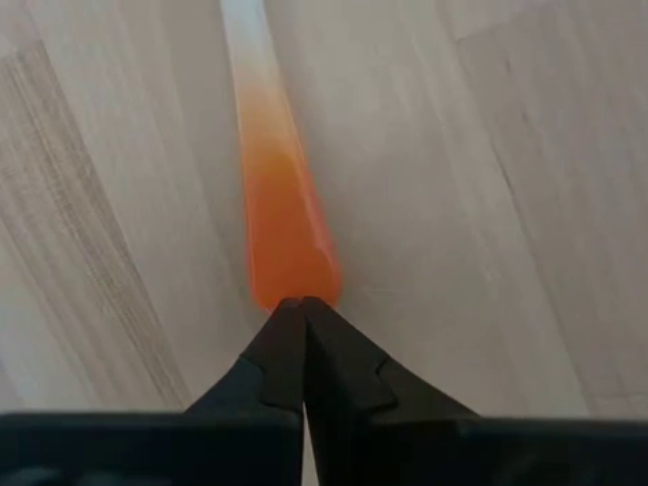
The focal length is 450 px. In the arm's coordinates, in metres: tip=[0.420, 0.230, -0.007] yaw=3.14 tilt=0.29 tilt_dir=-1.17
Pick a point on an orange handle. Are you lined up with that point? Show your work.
Orange handle: at (295, 269)
Spot straight below the gripper: (302, 323)
Gap right in the image ≈ -0.002 m
Gap up in the image ≈ 0.015 m
Image right, in the arm's axes = (cos(yaw), sin(yaw)) = (cos(3.14), sin(3.14)) = (-1.000, 0.002)
Image up, in the arm's axes = (-sin(yaw), cos(yaw)) = (-0.002, -1.000)
Move = gap right × image right + gap up × image up = -0.002 × (-1.000, 0.002) + 0.015 × (-0.002, -1.000) = (0.002, -0.015) m
Goal = tip + move = (0.420, 0.230) + (0.002, -0.015) = (0.422, 0.215) m
Length of the move = √(0.002² + (-0.015)²) = 0.015 m
Lined up (within 0.02 m)? 0.015 < 0.02, so yes
